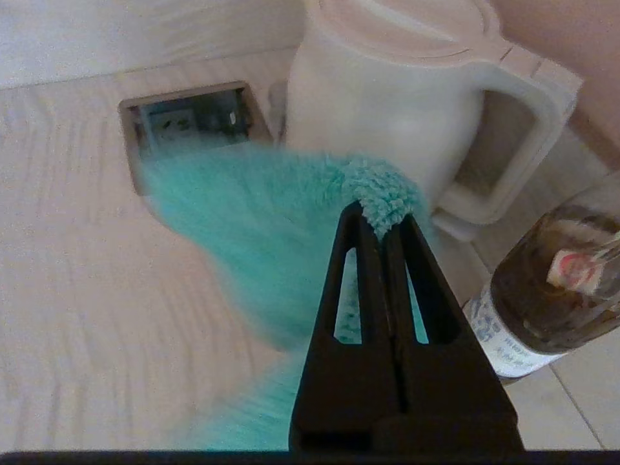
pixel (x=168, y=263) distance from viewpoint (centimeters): 36.7
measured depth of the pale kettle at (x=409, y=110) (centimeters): 24.0
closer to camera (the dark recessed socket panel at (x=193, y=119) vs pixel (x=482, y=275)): pixel (x=482, y=275)
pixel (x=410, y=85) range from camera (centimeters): 22.8
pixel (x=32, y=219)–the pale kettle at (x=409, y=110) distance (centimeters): 34.5
